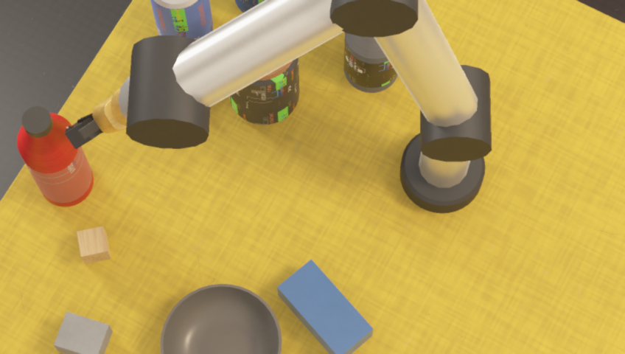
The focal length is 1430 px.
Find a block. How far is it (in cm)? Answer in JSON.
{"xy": [324, 310], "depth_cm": 154.6}
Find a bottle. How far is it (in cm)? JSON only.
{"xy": [54, 158], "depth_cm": 149.5}
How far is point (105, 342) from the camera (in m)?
1.556
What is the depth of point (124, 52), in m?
1.689
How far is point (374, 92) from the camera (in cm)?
167.0
